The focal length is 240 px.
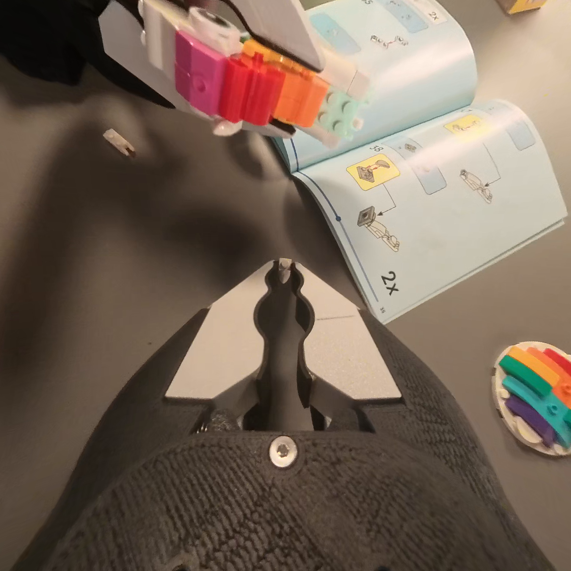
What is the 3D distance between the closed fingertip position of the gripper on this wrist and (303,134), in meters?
0.091

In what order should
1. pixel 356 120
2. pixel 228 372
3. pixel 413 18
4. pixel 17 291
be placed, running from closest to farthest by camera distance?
1. pixel 228 372
2. pixel 356 120
3. pixel 17 291
4. pixel 413 18

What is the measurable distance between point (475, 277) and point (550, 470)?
119 mm

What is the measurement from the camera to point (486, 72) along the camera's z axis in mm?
212

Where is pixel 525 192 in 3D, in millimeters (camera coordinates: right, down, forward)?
(171, -66, 171)

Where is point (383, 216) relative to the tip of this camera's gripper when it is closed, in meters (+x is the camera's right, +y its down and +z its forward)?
(0.063, -0.031, 0.001)

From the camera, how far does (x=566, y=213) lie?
17.9 cm

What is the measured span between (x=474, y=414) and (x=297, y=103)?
195 millimetres

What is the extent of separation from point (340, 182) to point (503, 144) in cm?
12.2

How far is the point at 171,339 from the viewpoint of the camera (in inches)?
3.25

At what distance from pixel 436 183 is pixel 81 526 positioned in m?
0.212

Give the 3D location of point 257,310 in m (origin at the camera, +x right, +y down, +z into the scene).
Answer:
(-0.011, 0.010, 0.097)

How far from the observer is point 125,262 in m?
0.148

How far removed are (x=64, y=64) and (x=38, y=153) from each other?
2.73 inches

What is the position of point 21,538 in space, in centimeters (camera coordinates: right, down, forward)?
(-12.4, 11.9, 11.3)

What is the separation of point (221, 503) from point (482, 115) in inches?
10.35

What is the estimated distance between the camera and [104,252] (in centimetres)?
14.9

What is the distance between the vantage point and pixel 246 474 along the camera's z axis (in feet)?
0.154

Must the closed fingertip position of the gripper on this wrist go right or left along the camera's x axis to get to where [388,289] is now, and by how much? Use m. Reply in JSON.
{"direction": "right", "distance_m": 0.066}

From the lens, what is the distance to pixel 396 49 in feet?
0.586

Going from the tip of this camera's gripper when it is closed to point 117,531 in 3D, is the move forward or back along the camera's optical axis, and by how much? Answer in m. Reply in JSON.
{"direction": "back", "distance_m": 0.113}

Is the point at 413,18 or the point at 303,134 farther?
the point at 413,18

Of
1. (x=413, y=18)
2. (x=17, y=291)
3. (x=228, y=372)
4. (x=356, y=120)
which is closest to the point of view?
(x=228, y=372)

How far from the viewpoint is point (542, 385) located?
13.9cm

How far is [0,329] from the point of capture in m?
0.133

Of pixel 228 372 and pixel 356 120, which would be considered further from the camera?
pixel 356 120

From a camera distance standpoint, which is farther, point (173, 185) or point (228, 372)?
point (173, 185)
